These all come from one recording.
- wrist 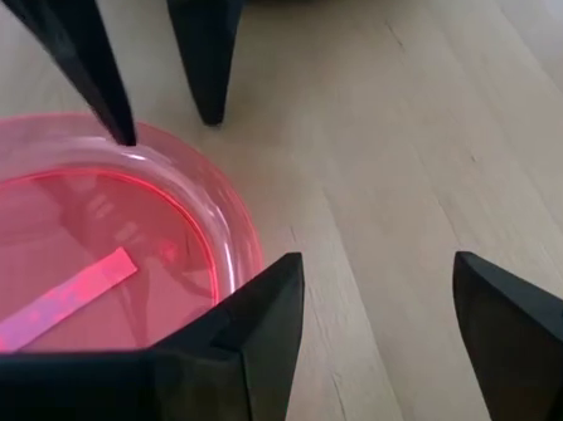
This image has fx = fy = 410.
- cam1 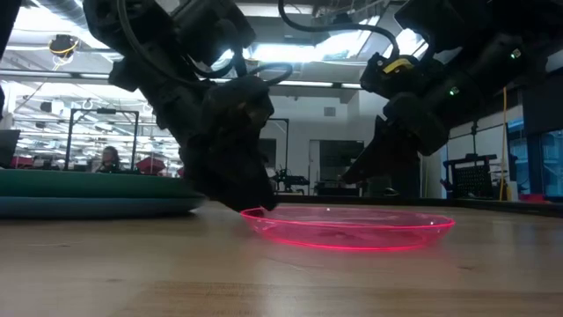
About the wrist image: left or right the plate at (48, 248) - left
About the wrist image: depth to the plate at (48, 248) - 0.15 m
